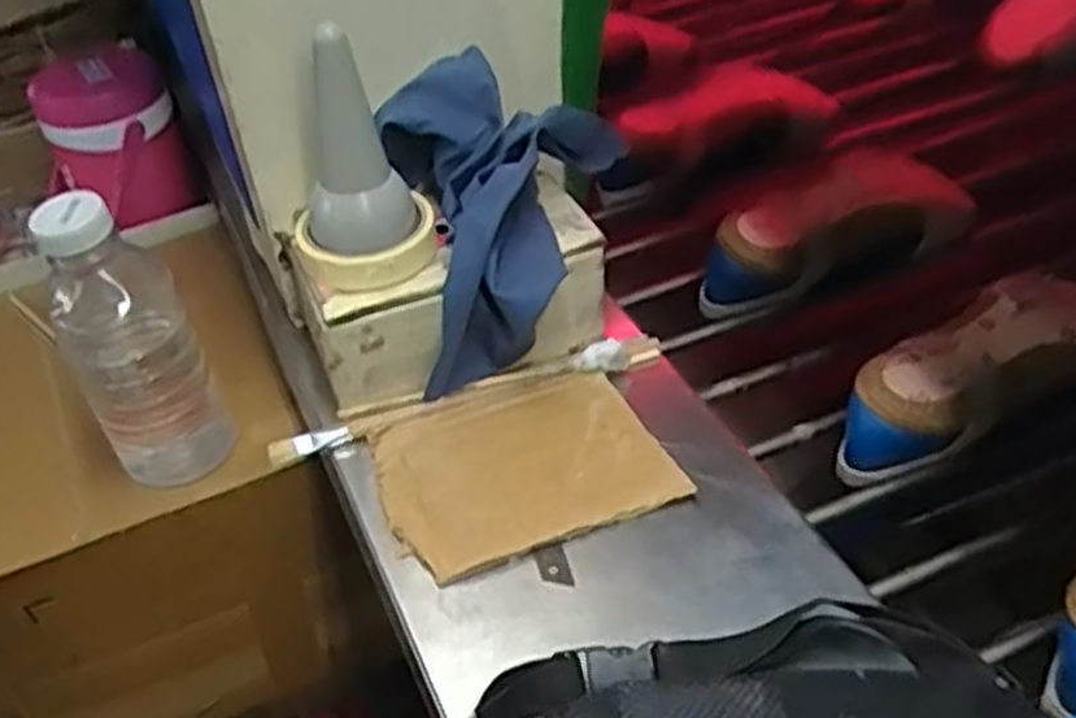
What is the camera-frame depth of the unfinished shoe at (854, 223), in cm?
81.1
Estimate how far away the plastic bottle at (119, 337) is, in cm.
71.8
